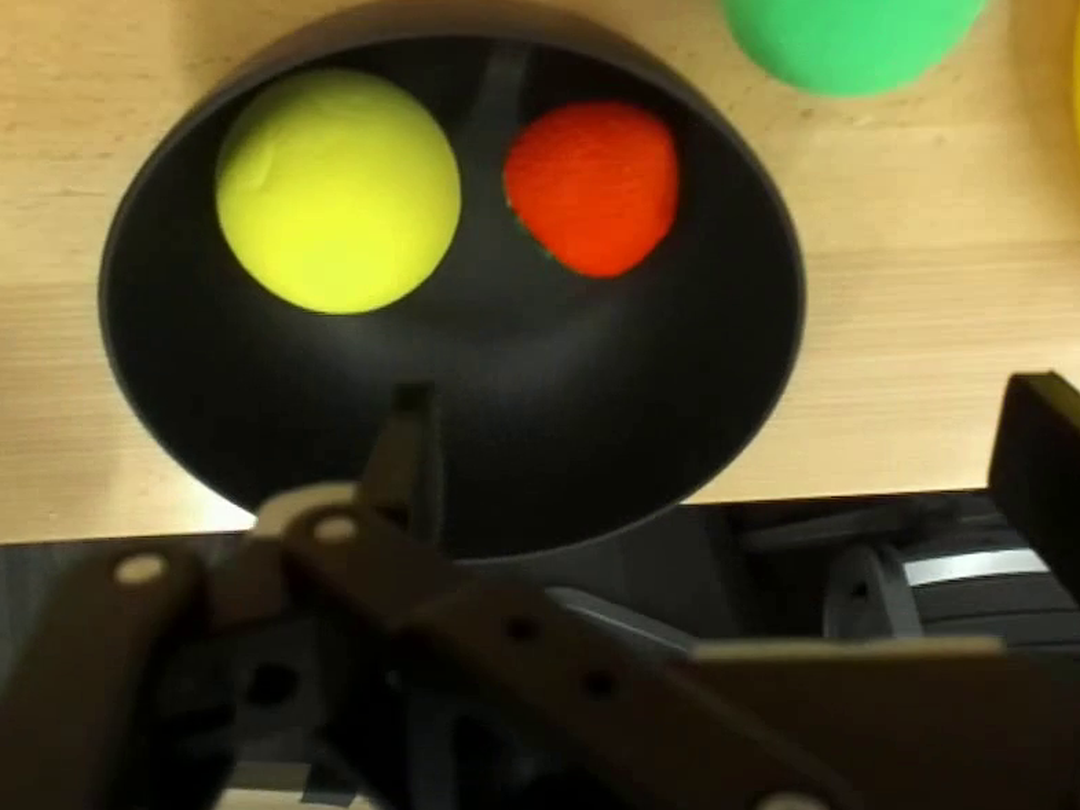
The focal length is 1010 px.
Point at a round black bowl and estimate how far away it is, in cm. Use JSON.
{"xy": [582, 420], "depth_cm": 31.8}
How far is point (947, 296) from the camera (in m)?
0.332
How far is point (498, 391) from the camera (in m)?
0.325
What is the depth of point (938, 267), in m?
0.324
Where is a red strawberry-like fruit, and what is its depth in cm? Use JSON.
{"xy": [590, 186], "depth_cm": 25.2}
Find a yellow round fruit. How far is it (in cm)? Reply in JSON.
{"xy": [339, 193], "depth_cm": 22.9}
